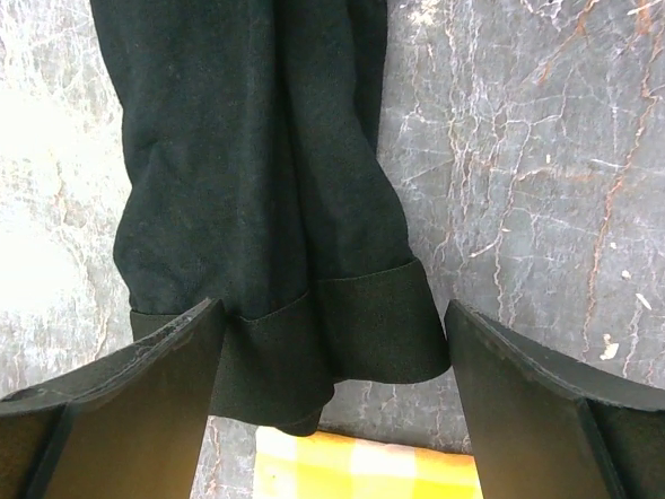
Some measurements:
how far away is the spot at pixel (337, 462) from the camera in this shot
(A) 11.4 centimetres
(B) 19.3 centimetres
(B) 19.3 centimetres
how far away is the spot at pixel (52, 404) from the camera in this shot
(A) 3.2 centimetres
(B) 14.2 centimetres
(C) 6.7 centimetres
(C) 6.7 centimetres
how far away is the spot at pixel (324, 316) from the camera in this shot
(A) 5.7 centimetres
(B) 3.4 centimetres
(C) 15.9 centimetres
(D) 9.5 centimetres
(C) 15.9 centimetres
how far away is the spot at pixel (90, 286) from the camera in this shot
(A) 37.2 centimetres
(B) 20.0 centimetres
(B) 20.0 centimetres
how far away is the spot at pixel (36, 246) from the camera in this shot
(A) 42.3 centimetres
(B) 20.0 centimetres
(B) 20.0 centimetres
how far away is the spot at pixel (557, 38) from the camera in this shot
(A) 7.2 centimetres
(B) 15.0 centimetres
(B) 15.0 centimetres
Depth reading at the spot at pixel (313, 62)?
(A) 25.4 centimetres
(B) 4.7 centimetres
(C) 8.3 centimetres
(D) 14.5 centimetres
(D) 14.5 centimetres
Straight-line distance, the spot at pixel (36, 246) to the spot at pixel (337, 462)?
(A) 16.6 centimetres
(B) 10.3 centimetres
(A) 16.6 centimetres
